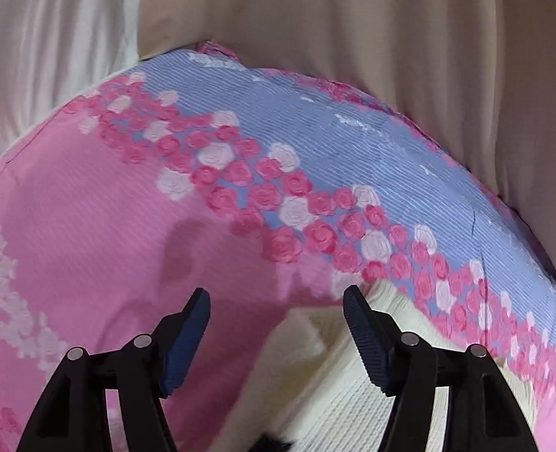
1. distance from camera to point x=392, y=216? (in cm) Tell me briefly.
Relative to the camera, point x=392, y=216 sits at a depth of 27 cm.
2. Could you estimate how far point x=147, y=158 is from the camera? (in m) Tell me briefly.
The distance between the lens and point x=147, y=158 is 0.24 m.
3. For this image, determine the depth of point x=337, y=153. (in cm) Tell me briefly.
Point x=337, y=153 appears at a camera distance of 30 cm.
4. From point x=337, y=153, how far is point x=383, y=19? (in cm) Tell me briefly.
The distance separating point x=337, y=153 and point x=383, y=19 is roughly 24 cm.
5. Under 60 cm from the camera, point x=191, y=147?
Yes
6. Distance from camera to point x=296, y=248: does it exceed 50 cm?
No
